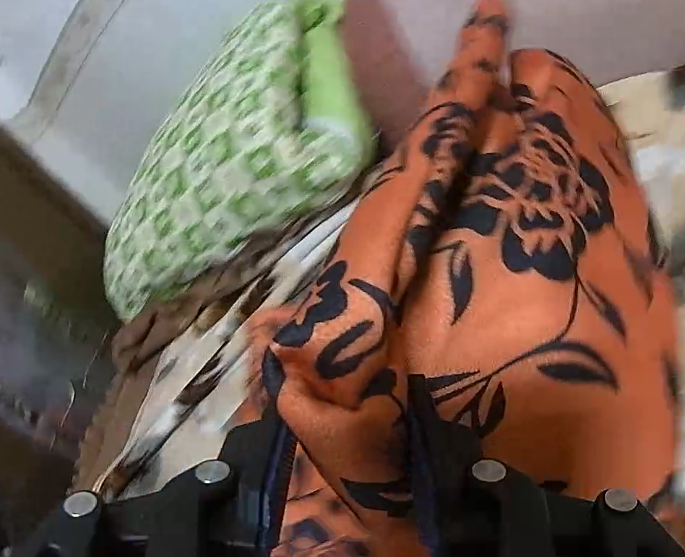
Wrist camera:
### Estimate the extra distance from the camera to the spot at <87, 199> compared with the spot at <205, 219>. A rough figure will do.
52 centimeters

### Which of the two, the orange floral garment at <509, 266> or the spot at <230, 296>, is further from the camera?
the spot at <230, 296>

